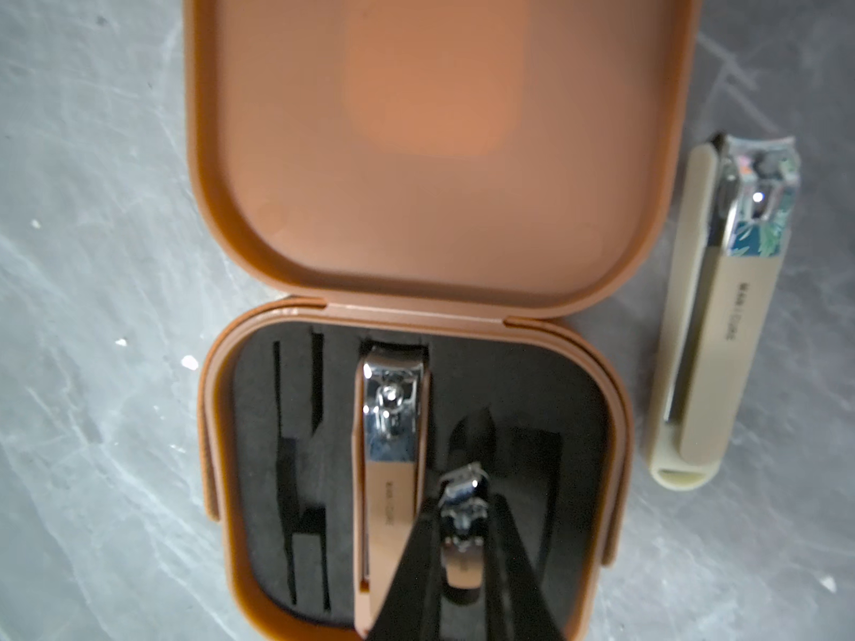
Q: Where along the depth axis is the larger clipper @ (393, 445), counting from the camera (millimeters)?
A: approx. 91mm
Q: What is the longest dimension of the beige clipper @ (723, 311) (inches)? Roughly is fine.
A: approx. 3in
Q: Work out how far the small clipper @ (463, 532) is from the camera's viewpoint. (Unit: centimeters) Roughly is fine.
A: approx. 9cm
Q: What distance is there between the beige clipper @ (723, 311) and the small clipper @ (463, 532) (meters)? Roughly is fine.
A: approx. 0.08m
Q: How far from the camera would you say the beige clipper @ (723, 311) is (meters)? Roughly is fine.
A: approx. 0.09m
